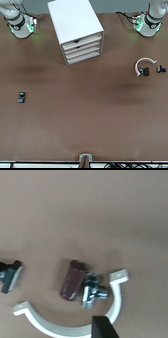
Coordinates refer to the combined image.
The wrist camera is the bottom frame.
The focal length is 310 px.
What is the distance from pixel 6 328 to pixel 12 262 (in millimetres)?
139

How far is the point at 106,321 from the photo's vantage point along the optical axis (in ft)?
0.488

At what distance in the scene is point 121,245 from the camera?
0.495 m

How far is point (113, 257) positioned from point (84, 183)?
12.7 centimetres

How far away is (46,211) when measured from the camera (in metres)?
0.469

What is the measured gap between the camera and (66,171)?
0.442 metres

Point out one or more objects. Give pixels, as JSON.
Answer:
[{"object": "white C-shaped ring", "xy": [69, 328]}]

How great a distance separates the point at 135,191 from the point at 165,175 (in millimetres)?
44

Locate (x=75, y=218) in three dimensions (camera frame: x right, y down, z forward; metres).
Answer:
(-0.014, -0.053, 0.475)

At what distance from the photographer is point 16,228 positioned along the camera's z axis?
48.2 cm

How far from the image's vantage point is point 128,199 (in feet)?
1.517

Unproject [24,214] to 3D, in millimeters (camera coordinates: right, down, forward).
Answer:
(-92, -60, 471)

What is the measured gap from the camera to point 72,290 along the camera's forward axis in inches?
19.74

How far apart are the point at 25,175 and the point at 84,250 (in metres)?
0.150

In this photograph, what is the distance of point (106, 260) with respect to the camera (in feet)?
1.660
